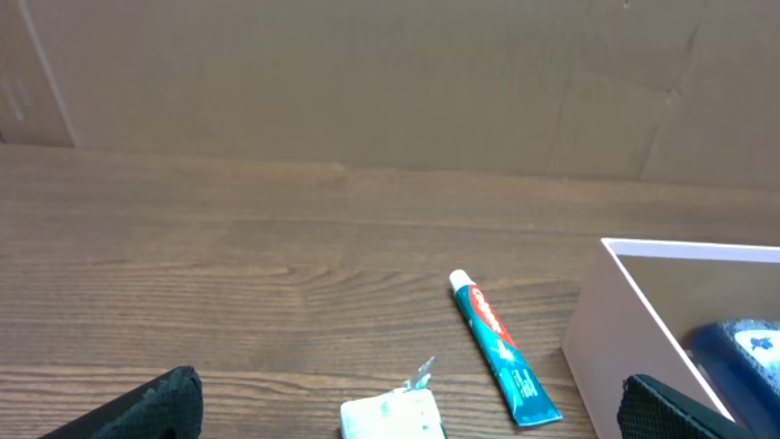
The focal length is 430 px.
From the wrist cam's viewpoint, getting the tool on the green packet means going down.
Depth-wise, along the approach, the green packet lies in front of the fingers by 9.9 centimetres.
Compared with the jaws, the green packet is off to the left.
